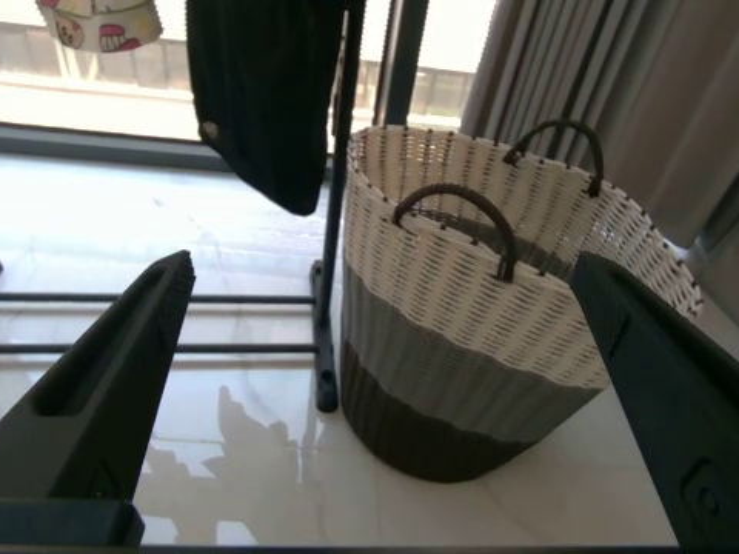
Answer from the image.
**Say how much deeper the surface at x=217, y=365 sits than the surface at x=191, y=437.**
12.3 centimeters.

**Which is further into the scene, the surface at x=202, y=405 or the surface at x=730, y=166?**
The surface at x=730, y=166.

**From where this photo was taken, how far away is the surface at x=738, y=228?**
140.8 centimeters.

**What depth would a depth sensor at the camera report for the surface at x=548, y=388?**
62.4 centimeters.

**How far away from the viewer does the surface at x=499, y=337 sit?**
59.0 centimeters.

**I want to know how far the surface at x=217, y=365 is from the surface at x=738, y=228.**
141.7 centimeters.

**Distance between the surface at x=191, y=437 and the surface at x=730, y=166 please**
147.7 centimeters.

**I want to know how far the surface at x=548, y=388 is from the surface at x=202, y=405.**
57.8 centimeters.

